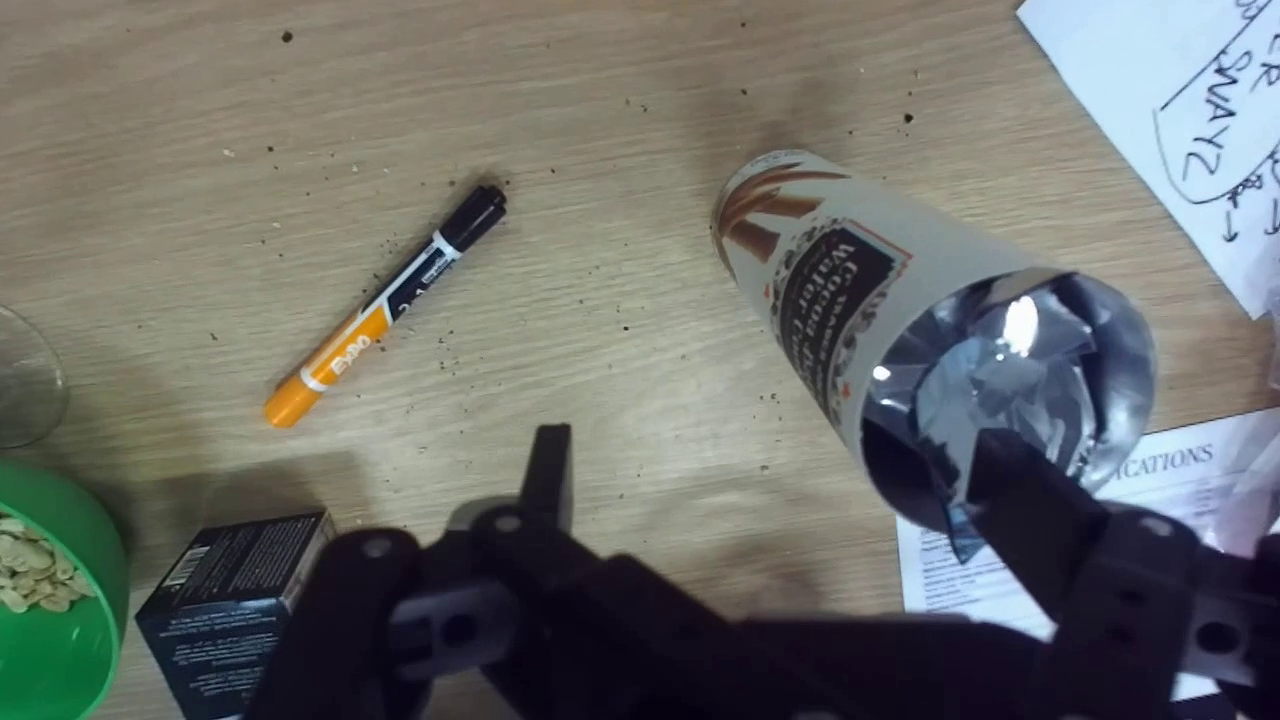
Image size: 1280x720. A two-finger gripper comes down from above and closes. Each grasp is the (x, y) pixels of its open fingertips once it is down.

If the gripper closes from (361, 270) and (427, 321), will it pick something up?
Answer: Yes

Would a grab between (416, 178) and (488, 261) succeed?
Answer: No

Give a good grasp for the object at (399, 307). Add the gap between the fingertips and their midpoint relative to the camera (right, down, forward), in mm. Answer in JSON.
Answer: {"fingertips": [[353, 278], [416, 332]], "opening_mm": 37, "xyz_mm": [-117, -27, 338]}

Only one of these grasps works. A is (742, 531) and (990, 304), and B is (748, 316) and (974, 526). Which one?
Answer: B

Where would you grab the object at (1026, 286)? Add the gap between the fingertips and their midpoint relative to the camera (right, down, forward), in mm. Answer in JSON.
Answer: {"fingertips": [[815, 481], [1099, 222]], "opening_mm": 87, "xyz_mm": [73, -1, 174]}

